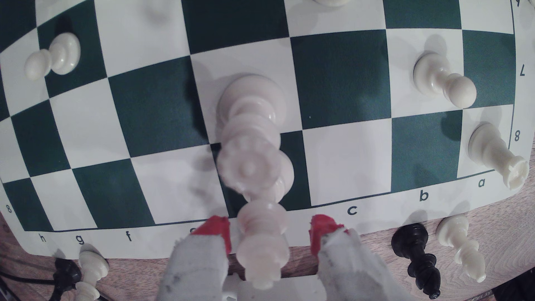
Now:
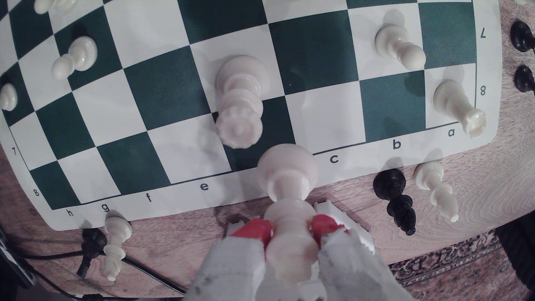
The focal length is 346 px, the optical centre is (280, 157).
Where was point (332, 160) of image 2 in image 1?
[349, 211]
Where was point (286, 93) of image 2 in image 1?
[304, 127]
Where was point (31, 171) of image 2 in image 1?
[4, 185]
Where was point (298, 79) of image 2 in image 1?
[320, 111]
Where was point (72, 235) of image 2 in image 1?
[44, 262]
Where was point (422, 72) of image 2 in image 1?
[460, 112]
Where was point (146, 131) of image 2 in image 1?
[129, 158]
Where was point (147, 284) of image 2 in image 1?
out of view
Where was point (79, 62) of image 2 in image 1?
[58, 63]
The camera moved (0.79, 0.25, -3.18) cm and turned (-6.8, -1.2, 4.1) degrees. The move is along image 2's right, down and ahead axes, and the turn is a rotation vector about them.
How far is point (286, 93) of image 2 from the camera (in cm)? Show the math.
Same point in image 1: (304, 127)
Lens distortion: small
Corrected for the turn = (304, 127) rotated by (6.8, 1.2, -4.1) degrees = (308, 83)
Disparity in x = 308 - 286 = 22 px
Pixels from centre = 308 - 280 = 28 px
Depth = (focal length * move right - pixels from centre * move ahead) / disparity = (346 * 0.79 - 28 * (-3.18)) / 22 = (273.34 - (-89.04)) / 22 = 362.38 / 22 = 16.5 cm
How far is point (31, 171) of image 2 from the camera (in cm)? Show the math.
Same point in image 1: (4, 185)
Lens distortion: too large to triangulate
Depth ≈ 17.5 cm
